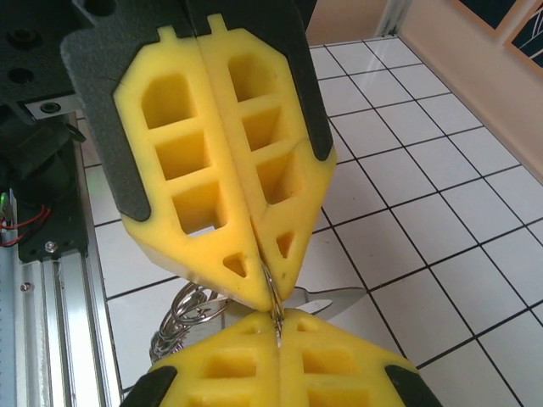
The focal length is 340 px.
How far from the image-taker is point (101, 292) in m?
0.38

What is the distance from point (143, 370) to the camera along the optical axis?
0.34 metres

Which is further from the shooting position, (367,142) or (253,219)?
(367,142)

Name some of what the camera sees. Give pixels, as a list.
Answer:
- keyring (271, 292)
- keys (182, 315)

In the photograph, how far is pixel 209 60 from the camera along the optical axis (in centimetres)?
7.1

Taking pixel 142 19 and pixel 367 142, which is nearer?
pixel 142 19

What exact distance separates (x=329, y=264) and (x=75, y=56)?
0.41 meters

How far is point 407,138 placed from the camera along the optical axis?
59.5 cm

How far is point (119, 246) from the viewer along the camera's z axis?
414 mm

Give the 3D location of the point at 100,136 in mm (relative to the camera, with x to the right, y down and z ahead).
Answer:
(-33, -14, 65)

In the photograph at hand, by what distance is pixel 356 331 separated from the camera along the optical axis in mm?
397

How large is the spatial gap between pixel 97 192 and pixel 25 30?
0.41 m

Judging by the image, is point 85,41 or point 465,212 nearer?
point 85,41

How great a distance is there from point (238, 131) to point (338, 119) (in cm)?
55.7

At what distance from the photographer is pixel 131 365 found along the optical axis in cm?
34.6

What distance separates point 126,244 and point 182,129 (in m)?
0.39

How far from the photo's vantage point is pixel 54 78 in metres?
0.10

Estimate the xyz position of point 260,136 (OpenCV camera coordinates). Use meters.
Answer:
(-0.003, -0.017, 0.083)
